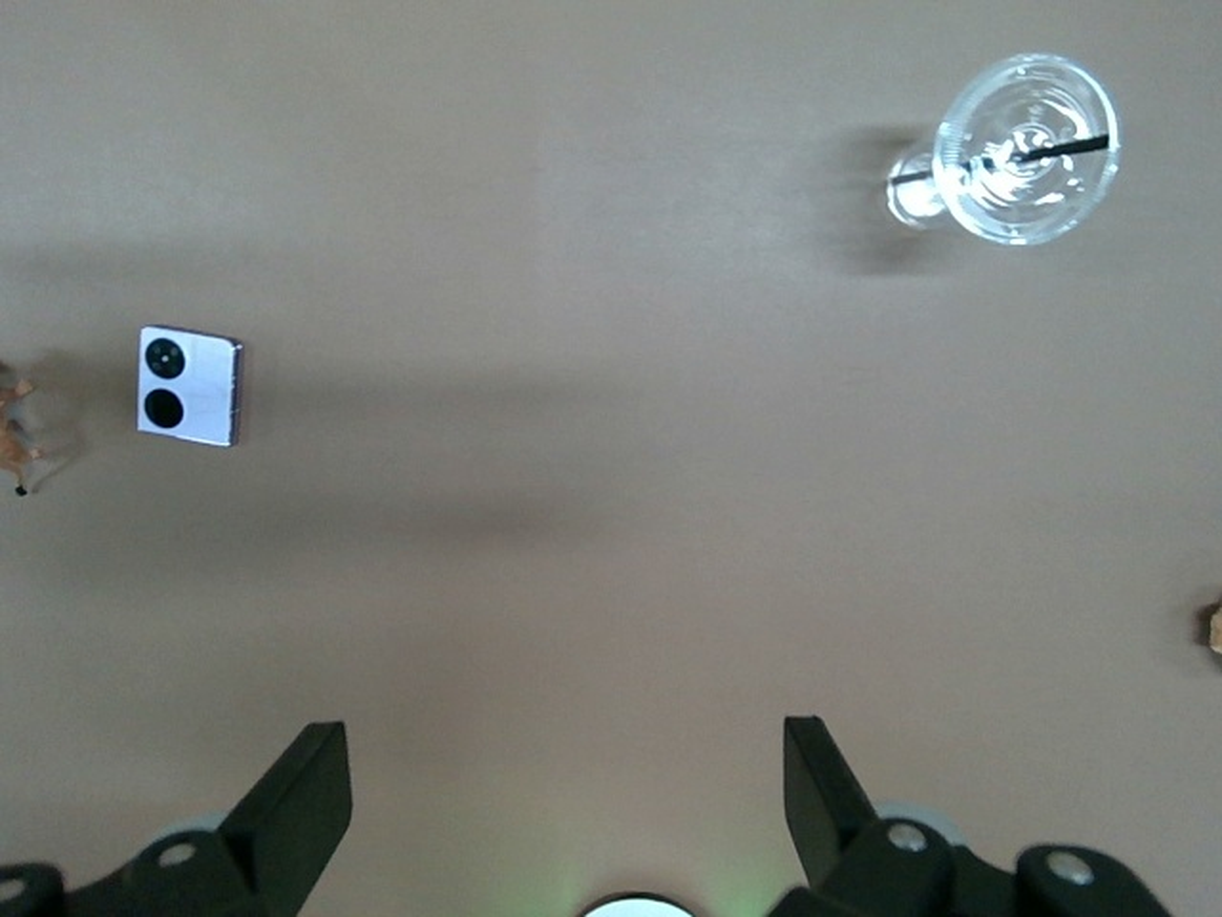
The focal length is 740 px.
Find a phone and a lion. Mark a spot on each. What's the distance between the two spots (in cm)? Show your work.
Phone: pixel (189, 383), depth ~ 56.9 cm
Lion: pixel (18, 444), depth ~ 59.6 cm
Gap in the image plane ~ 16.4 cm
Depth gap = 59.6 - 56.9 = 2.7 cm
Straight-line distance = sqrt(gap in the image plane**2 + depth gap**2) = sqrt(16.4**2 + 2.7**2) = 16.6 cm
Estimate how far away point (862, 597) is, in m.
0.60
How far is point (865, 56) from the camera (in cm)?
51.3
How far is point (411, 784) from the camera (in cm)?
66.1
